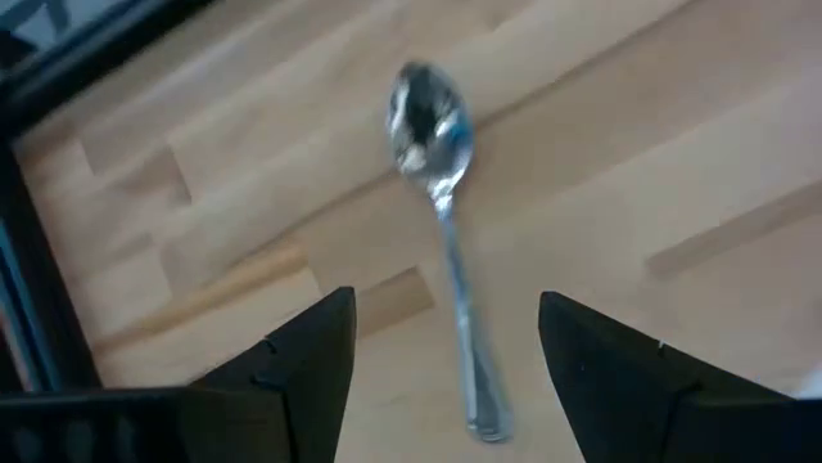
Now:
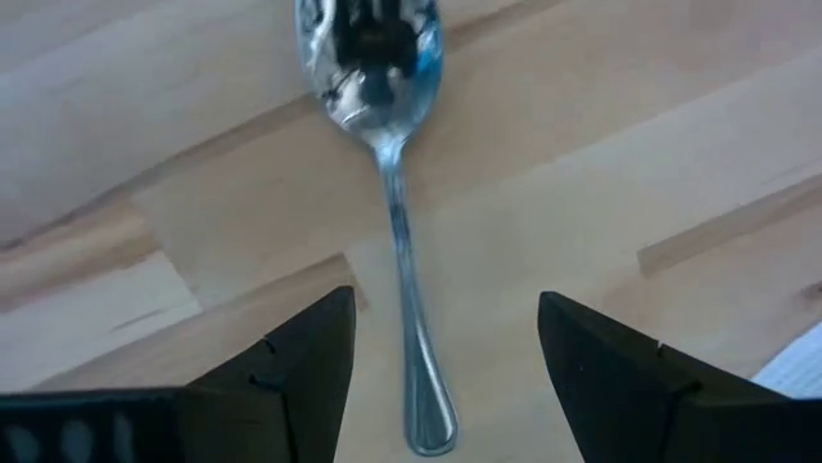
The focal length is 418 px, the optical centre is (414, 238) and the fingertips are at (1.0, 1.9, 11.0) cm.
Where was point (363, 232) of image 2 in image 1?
[428, 251]
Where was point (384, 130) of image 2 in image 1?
[437, 177]
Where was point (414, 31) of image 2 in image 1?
[437, 115]
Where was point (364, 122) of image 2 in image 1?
[423, 176]
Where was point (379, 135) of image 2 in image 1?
[433, 181]
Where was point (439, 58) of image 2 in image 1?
[469, 129]
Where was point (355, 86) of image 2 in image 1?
[416, 151]
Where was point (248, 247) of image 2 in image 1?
[357, 263]
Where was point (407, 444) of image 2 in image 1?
[469, 431]
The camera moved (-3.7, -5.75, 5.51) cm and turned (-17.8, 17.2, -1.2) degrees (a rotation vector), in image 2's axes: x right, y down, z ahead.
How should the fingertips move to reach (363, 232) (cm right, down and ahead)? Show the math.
Same point in image 1: (428, 251)
Lens distortion: small
Without the rotation = (428, 251) rotated by (17.8, -17.2, 1.2) degrees = (298, 114)
Shift in y = 114 - 232 = -118 px
Pixels from centre = 114 - 238 = -124 px
Depth = (focal length * move down - pixels from centre * move ahead) / shift = (418 * (-5.75) - (-124) * 5.51) / (-118) = (-2403.5 - (-683.24)) / (-118) = -1720.26 / (-118) = 14.6 cm
Right of the camera = (x - centre x) * depth / focal length = (363 - 414) * 14.6 / 418 = -1.8 cm
Down from the camera = (y - centre y) * depth / focal length = (232 - 238) * 14.6 / 418 = -0.2 cm
From the fingertips = (right, down, depth) - fingertips = (-1.8, -0.2, 14.6) - (1.0, 1.9, 11.0) = (-2.8, -2.1, 3.6) cm
Between the fingers? no
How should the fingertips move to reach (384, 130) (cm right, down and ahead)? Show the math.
Same point in image 1: (437, 177)
Lens distortion: small
Without the rotation = (437, 177) rotated by (17.8, -17.2, 1.2) degrees = (307, 27)
Shift in y = 27 - 130 = -103 px
Pixels from centre = 27 - 238 = -211 px
Depth = (focal length * move down - pixels from centre * move ahead) / shift = (418 * (-5.75) - (-211) * 5.51) / (-103) = (-2403.5 - (-1162.61)) / (-103) = -1240.89 / (-103) = 12.0 cm
Right of the camera = (x - centre x) * depth / focal length = (384 - 414) * 12.0 / 418 = -0.9 cm
Down from the camera = (y - centre y) * depth / focal length = (130 - 238) * 12.0 / 418 = -3.1 cm
From the fingertips = (right, down, depth) - fingertips = (-0.9, -3.1, 12.0) - (1.0, 1.9, 11.0) = (-1.9, -5.0, 1.0) cm
Between the fingers? no
